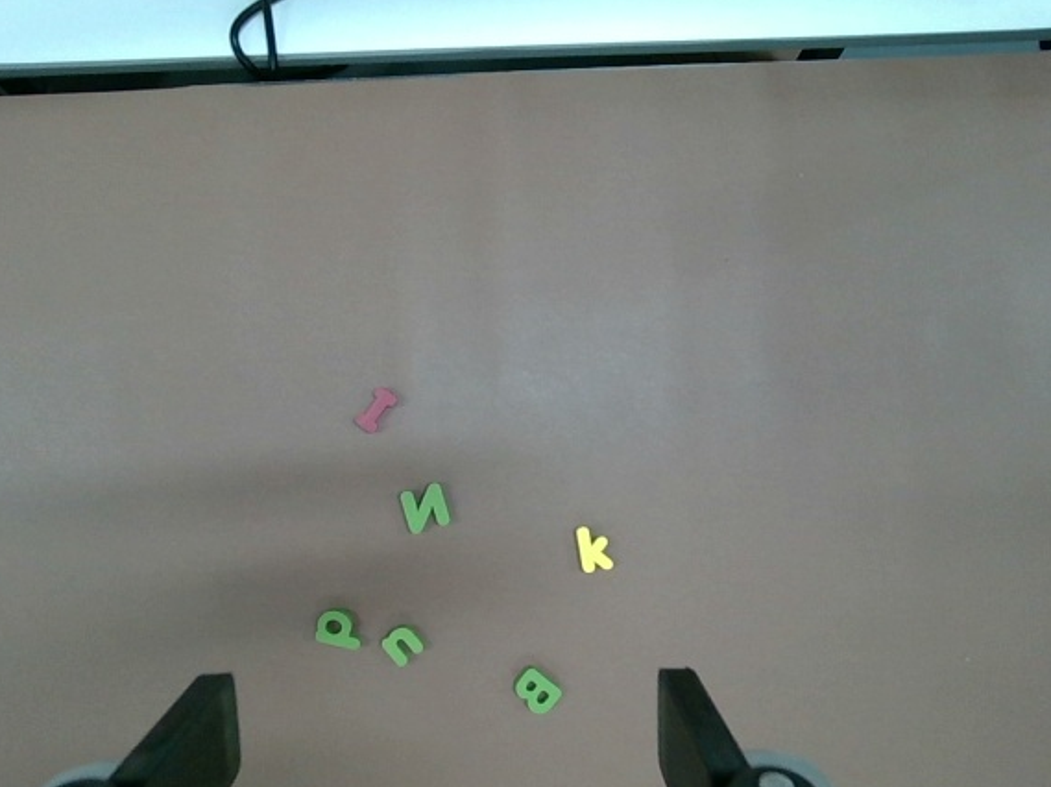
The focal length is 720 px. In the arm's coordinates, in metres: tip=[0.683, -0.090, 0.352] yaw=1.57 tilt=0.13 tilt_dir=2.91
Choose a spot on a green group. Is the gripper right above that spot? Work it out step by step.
Green group: at (429, 510)
Spot straight below the gripper: (463, 510)
Offset right in the image ≈ -0.024 m
Offset up in the image ≈ 0.000 m
Image right, in the arm's axes = (cos(yaw), sin(yaw)) = (cos(1.57), sin(1.57)) = (0.001, 1.000)
Image up, in the arm's axes = (-sin(yaw), cos(yaw)) = (-1.000, 0.001)
Move = offset right · image right + offset up · image up = -0.024 · (0.001, 1.000) + 0.000 · (-1.000, 0.001) = (0.000, -0.024) m
Target = tip + move = (0.683, -0.090) + (0.000, -0.024) = (0.683, -0.114) m
Length of the move = √(0.000² + (-0.024)²) = 0.024 m
Lined up (within 0.02 m)? 0.024 ≥ 0.02, so no
